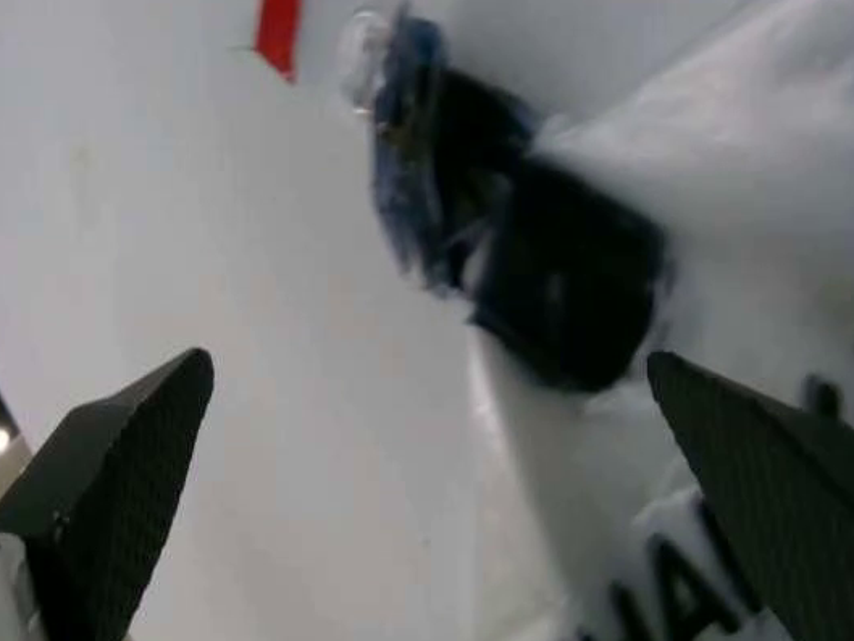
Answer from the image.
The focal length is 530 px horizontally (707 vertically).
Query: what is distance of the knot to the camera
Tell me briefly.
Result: 14.3 centimeters.
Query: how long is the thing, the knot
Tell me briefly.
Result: Estimated 11.7 centimeters.
